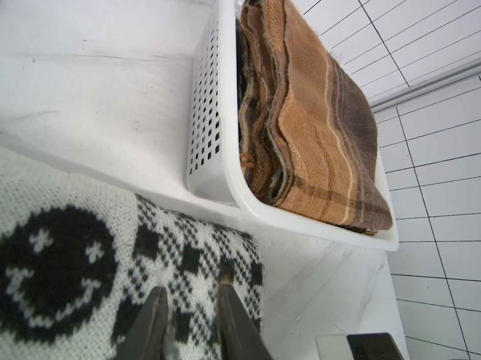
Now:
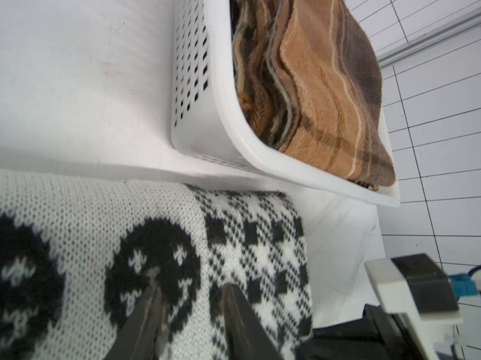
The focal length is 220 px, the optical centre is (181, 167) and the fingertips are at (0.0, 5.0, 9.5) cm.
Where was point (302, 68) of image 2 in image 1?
[298, 131]
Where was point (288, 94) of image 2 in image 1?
[284, 159]
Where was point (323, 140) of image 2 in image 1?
[315, 194]
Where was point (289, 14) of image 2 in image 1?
[286, 93]
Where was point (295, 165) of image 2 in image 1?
[289, 217]
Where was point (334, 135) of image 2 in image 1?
[325, 189]
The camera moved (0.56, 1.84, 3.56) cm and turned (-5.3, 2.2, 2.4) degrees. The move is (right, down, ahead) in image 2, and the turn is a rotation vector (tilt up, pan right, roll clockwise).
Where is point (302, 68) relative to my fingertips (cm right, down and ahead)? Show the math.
In image 1: (298, 131)
Lens distortion: small, but non-square pixels can throw off triangulation
Depth by eye ≈ 17.4 cm
Right of the camera ≈ 9.5 cm
Down from the camera ≈ -7.4 cm
Offset = (right, down, depth) − fingertips = (9.5, -7.4, 17.4) − (0.0, 5.0, 9.5) = (9.5, -12.4, 7.9) cm
Between the fingers? no
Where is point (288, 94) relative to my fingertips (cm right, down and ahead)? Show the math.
In image 1: (284, 159)
Lens distortion: small, but non-square pixels can throw off triangulation
Depth by eye ≈ 14.7 cm
Right of the camera ≈ 7.2 cm
Down from the camera ≈ -4.6 cm
Offset = (right, down, depth) − fingertips = (7.2, -4.6, 14.7) − (0.0, 5.0, 9.5) = (7.2, -9.6, 5.2) cm
Between the fingers? no
